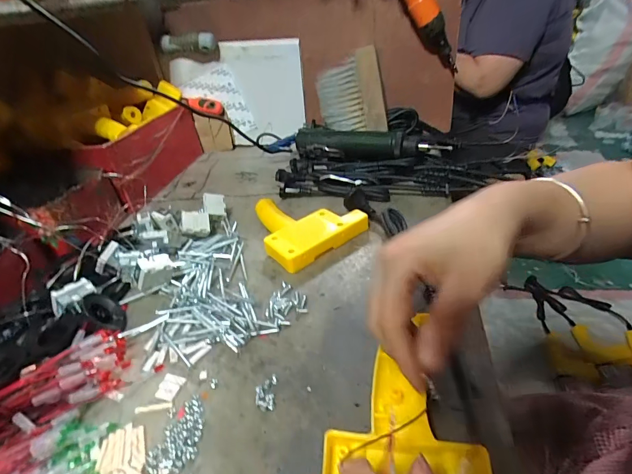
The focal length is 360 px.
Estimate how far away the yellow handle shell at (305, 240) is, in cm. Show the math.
Edges: (254, 211), (369, 225)
Real span ≈ 15.7 cm
Span in pixels = √((369 − 254)² + (225 − 211)²) = 116 px
Depth = focal length × real span / span in pixels = 360 × 15.7 / 116 = 48.7 cm
